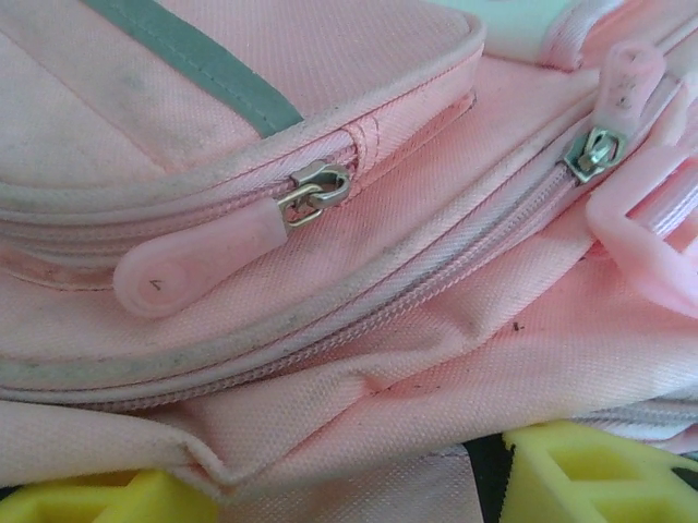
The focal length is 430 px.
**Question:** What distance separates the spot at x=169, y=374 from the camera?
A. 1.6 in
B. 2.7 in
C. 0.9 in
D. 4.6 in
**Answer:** B. 2.7 in

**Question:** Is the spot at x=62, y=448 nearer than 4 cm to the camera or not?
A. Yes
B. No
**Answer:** B. No

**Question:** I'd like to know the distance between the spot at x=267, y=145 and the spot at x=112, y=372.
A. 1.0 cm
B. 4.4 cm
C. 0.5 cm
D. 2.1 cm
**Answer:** B. 4.4 cm

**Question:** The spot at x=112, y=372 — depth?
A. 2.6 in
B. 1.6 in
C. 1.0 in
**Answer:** A. 2.6 in

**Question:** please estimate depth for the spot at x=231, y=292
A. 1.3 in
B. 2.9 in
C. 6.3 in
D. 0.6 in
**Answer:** B. 2.9 in

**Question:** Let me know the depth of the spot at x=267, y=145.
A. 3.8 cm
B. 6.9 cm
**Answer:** B. 6.9 cm

